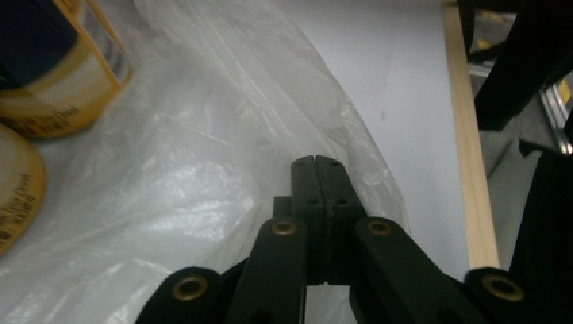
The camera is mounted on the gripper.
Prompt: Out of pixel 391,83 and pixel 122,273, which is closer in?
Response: pixel 122,273

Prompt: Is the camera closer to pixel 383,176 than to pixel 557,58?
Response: yes

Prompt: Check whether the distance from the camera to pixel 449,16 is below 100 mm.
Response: no

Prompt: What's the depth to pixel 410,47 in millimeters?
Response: approx. 183 mm

